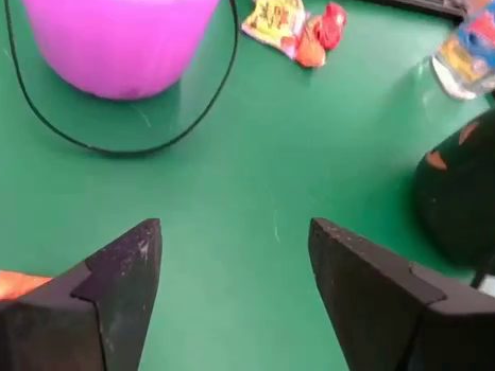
**Which image half, right or left, should the arm drop a lid in so it is on the other side from the part of the purple bucket near <117, 38>?**
right

**If something struck the black bucket near <478, 181> on its left as seen in the photo, would the black bucket near <478, 181> move toward the middle or the edge of the frame?**
the edge

